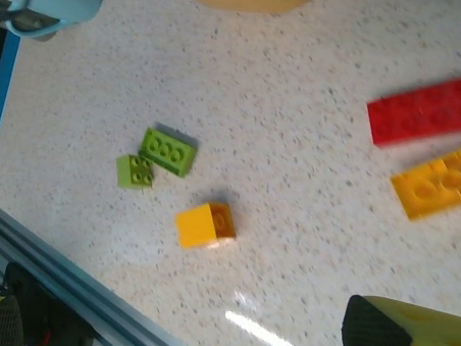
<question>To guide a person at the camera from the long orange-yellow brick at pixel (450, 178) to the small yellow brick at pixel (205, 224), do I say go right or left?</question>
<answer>Left.</answer>
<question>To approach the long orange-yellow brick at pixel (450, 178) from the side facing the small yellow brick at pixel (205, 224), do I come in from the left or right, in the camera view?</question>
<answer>Left.</answer>
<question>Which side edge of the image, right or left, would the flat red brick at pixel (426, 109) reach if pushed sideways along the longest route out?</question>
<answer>Left.</answer>
